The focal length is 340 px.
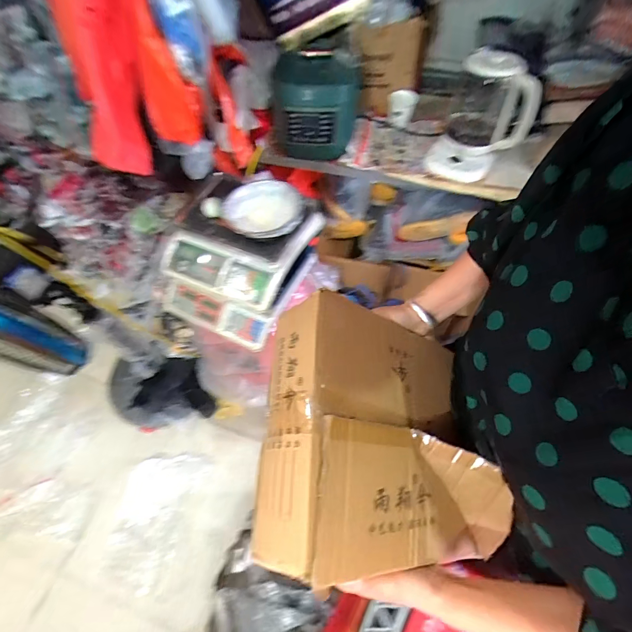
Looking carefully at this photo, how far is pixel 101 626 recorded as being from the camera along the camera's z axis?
1.049 meters

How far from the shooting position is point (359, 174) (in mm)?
1012

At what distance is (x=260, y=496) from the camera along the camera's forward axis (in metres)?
0.374

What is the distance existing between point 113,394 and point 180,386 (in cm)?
24.9

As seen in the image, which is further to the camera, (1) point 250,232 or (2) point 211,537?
(2) point 211,537

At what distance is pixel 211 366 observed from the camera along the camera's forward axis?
1.134 m

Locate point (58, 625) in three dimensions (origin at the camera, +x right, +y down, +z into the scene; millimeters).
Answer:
(-774, 927, 1029)

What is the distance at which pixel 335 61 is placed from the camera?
2.639ft

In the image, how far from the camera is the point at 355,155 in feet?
3.170

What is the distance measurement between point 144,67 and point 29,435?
137.0 centimetres

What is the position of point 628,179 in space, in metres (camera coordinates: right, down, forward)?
(0.196, -0.085, 0.215)

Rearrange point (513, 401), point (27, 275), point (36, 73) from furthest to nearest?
point (36, 73), point (27, 275), point (513, 401)

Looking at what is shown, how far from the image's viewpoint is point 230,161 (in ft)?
3.350

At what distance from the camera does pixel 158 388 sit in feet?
4.287

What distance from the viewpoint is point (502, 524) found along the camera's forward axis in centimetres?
41.8

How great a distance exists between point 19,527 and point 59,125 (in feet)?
4.120

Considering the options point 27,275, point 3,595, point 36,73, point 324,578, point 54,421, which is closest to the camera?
point 324,578

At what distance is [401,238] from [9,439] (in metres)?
1.621

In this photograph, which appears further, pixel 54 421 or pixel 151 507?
pixel 54 421

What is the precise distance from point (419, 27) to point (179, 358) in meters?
1.299

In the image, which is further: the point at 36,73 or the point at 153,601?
the point at 153,601

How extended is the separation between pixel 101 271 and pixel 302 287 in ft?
3.764

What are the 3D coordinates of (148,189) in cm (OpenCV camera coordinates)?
(-61.5, -46.7, 126.4)
